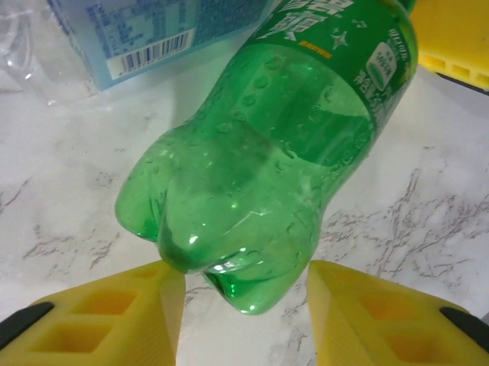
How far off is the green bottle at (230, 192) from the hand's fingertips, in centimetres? 3.0
